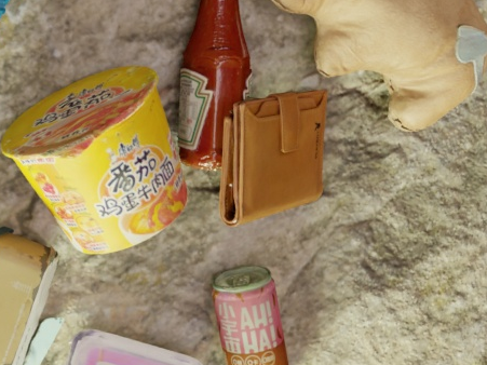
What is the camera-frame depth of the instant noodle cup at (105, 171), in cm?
81.2
